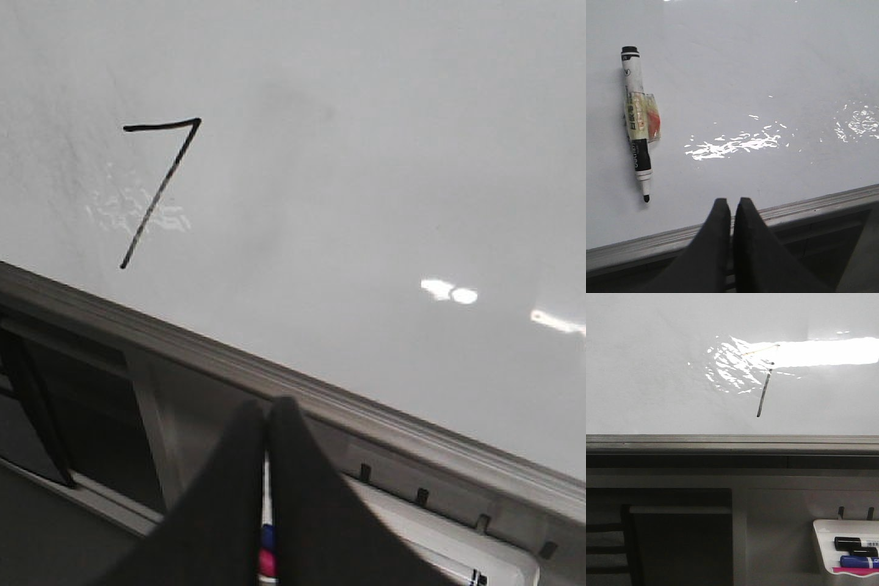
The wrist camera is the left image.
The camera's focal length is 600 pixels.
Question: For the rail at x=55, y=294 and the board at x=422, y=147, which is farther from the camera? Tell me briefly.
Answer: The rail.

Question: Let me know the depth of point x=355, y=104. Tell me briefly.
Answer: Its depth is about 29.6 centimeters.

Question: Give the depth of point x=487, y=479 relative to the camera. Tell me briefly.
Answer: Close to 28.0 centimeters.

